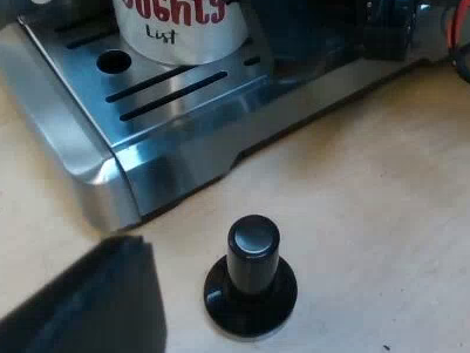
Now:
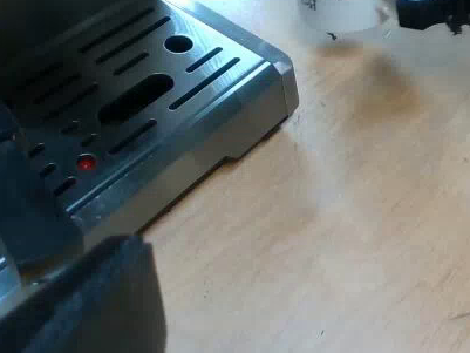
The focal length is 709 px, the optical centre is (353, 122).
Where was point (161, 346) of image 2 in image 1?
on the gripper
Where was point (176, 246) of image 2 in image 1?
[363, 127]
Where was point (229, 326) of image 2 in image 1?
[397, 206]
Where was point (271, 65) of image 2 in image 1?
out of view
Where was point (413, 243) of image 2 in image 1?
out of view
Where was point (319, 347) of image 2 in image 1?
out of view
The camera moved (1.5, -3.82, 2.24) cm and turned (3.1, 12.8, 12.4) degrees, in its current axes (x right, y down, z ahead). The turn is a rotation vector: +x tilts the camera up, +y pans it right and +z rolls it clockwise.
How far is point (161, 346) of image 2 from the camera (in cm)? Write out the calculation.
Match in image 1: it moves with the camera, so can't triangulate
Depth ≈ 12.2 cm
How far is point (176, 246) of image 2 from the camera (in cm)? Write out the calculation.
Match in image 1: (363, 127)
Lens distortion: small
Corrected for the turn = (363, 127) rotated by (-3.1, -12.8, -12.4) degrees = (209, 181)
Shift in y = 181 - 246 = -65 px
Pixels from centre = 181 - 122 = 59 px
Depth = (focal length · move down - pixels from centre · move ahead) / shift = (709 · (-3.82) - 59 · 2.24) / (-65) = (-2708.38 - 132.16) / (-65) = -2840.54 / (-65) = 43.7 cm
